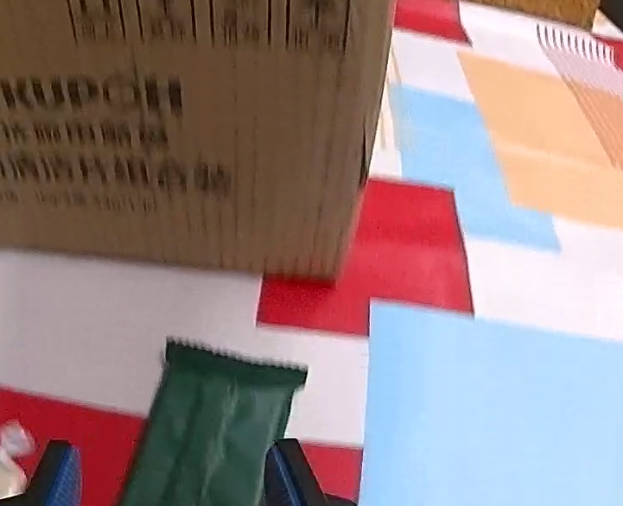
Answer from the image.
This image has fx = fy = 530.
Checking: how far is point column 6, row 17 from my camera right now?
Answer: about 13 cm
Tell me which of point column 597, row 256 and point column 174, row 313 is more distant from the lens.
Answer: point column 597, row 256
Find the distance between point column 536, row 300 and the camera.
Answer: about 24 cm
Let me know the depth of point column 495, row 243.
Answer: about 26 cm
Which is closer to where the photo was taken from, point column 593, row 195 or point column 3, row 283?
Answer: point column 3, row 283
